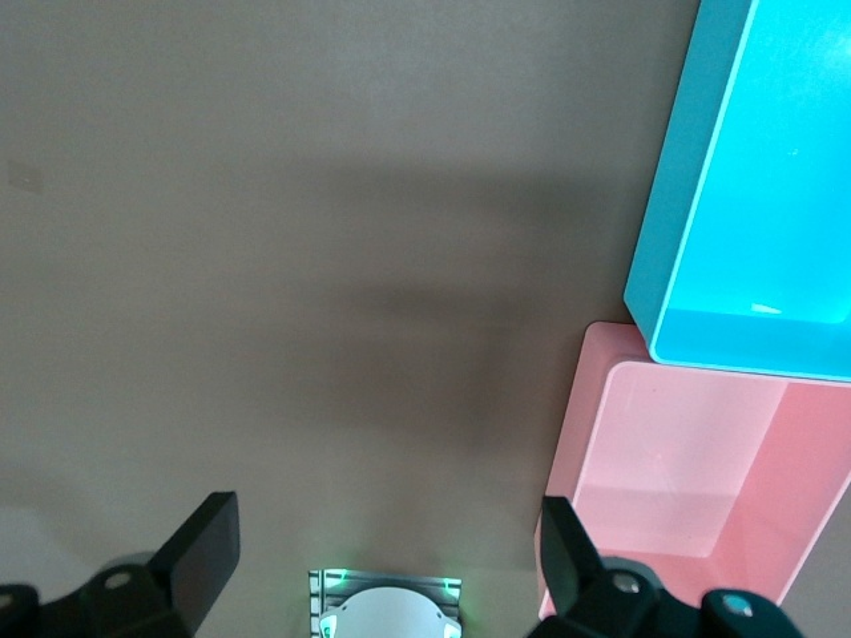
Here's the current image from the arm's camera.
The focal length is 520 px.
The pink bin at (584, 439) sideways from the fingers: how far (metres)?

right 0.155 m

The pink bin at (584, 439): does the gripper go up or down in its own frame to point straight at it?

down

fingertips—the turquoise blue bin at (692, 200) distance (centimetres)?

approximately 31.5 cm

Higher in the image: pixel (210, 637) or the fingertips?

the fingertips

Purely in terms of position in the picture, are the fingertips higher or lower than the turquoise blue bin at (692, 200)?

lower

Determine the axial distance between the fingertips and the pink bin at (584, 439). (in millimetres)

approximately 295 mm

